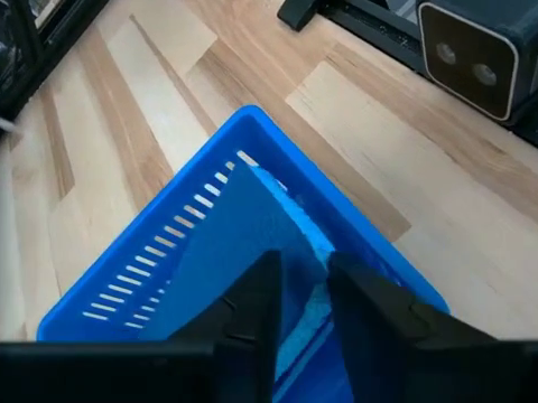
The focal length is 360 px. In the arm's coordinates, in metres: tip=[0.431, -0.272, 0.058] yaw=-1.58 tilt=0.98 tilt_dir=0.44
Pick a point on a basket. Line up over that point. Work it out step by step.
Basket: pixel (173, 258)
Where the gripper would land: (308, 268)
Error right in the image ≈ -0.087 m
Error up in the image ≈ 0.027 m
Image right, in the arm's axes = (cos(yaw), sin(yaw)) = (cos(-1.58), sin(-1.58)) = (-0.009, -1.000)
Image up, in the arm's axes = (-sin(yaw), cos(yaw)) = (1.000, -0.009)
Move = error right × image right + error up × image up = -0.087 × (-0.009, -1.000) + 0.027 × (1.000, -0.009) = (0.028, 0.087) m
Goal = tip + move = (0.431, -0.272) + (0.028, 0.087) = (0.459, -0.185) m
Length of the move = √(0.028² + 0.087²) = 0.091 m
Lined up before moving (within 0.02 m)? 0.091 ≥ 0.02, so no
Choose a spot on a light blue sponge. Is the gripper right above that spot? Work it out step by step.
Light blue sponge: pixel (300, 228)
Where the gripper would land: (308, 268)
Error right in the image ≈ 0.000 m
Error up in the image ≈ 0.011 m
Image right, in the arm's axes = (cos(yaw), sin(yaw)) = (cos(-1.58), sin(-1.58)) = (-0.009, -1.000)
Image up, in the arm's axes = (-sin(yaw), cos(yaw)) = (1.000, -0.009)
Move = error right × image right + error up × image up = 0.000 × (-0.009, -1.000) + 0.011 × (1.000, -0.009) = (0.011, 0.000) m
Goal = tip + move = (0.431, -0.272) + (0.011, 0.000) = (0.442, -0.272) m
Length of the move = √(0.011² + 0.000²) = 0.011 m
Lined up (within 0.02 m)? 0.011 < 0.02, so yes
